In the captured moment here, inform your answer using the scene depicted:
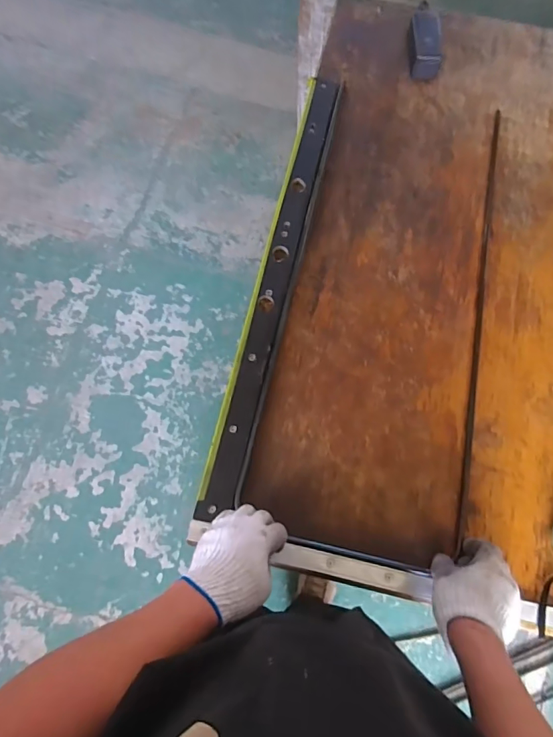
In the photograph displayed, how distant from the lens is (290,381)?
2.358 ft

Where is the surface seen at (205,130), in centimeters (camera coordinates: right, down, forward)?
(-28.6, -96.4, 181.5)

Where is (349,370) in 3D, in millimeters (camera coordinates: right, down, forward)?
(120, 3, 733)

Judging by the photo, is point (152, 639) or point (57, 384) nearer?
point (152, 639)

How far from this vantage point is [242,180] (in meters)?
1.745

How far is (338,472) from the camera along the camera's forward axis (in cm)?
67.4

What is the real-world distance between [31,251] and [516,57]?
1577 millimetres

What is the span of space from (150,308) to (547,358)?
1237 millimetres

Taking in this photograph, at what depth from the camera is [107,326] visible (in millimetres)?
1548

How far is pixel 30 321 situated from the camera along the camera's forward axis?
5.044 ft

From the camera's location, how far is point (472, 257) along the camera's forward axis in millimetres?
800

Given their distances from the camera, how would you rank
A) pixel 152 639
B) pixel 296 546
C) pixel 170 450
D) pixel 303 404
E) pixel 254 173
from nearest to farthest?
pixel 152 639 < pixel 296 546 < pixel 303 404 < pixel 170 450 < pixel 254 173

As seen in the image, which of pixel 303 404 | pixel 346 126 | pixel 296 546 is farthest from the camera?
pixel 346 126

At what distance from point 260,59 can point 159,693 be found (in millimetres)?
2367

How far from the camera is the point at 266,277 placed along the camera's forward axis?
2.520 feet

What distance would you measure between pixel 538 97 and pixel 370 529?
0.941 m

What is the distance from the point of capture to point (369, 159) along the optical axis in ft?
2.849

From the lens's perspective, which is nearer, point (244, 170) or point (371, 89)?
point (371, 89)

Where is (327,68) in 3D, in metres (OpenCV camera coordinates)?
(0.106, -0.623, 0.930)

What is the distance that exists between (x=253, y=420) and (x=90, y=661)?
1.240 ft

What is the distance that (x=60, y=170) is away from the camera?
1753mm

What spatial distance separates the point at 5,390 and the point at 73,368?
0.227 metres

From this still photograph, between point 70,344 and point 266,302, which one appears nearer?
point 266,302
